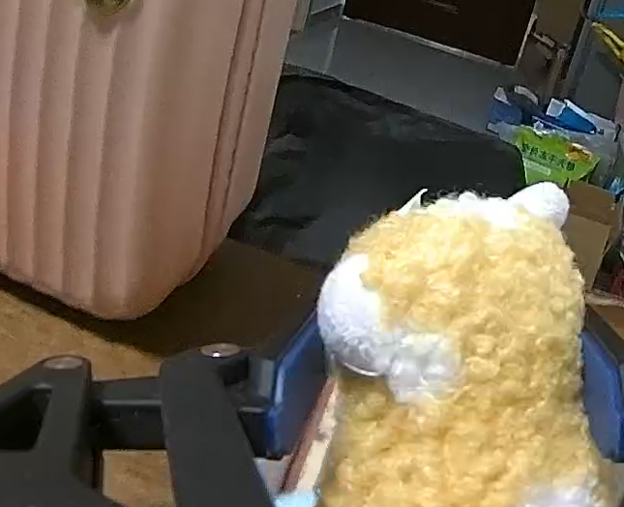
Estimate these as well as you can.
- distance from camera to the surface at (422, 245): 0.129 m
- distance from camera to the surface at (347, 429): 0.127 m
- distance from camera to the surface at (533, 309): 0.122 m
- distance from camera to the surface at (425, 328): 0.122 m
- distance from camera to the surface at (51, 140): 0.310 m
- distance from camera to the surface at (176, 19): 0.272 m
